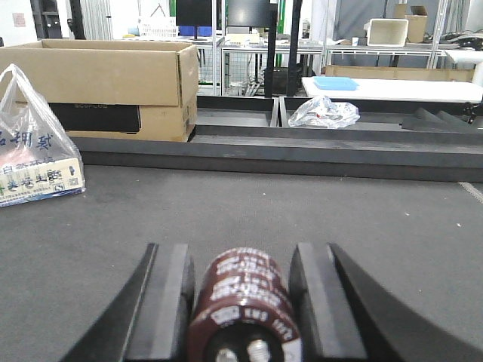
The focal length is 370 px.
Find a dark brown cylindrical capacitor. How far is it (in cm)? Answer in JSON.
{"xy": [245, 302], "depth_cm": 9.0}
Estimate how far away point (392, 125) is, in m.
1.513
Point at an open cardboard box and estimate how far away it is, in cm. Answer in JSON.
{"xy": [106, 83], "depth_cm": 89.1}
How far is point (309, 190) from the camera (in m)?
0.850
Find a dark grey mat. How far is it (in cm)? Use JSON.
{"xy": [339, 211], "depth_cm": 76.8}
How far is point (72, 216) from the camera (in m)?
0.739
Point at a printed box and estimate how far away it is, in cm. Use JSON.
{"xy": [34, 162], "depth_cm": 77.3}
